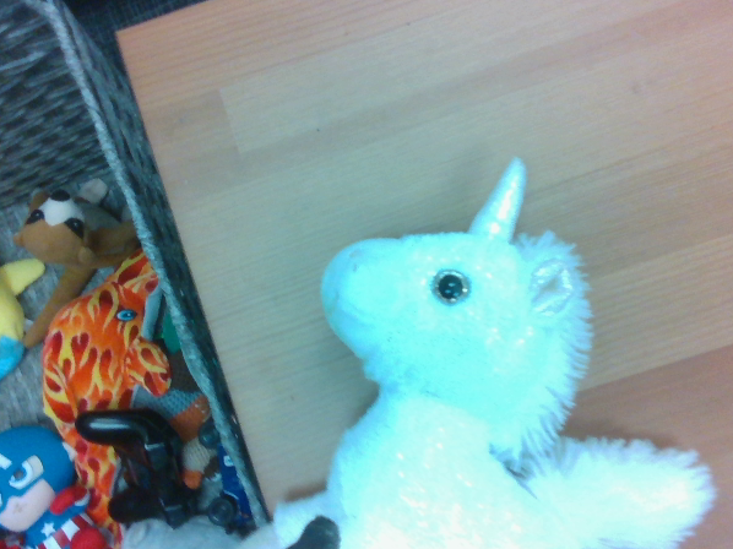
Depth estimate for the stuffed toy at pixel (477,384), please. In millimetres, please. Digits only.
=> 276
Looking from the camera, how much further away is the surface at (1,429) than the surface at (603,310) in millimetres? Digits only.
=> 474
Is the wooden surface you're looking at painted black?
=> No, it's light brown wood.
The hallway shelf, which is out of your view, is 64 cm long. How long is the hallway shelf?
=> The hallway shelf is 64 cm long.
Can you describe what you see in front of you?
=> I see a pale, fluffy unicorn plush with a shiny horn over a light wooden surface, next to a grey woven basket holding several toys.
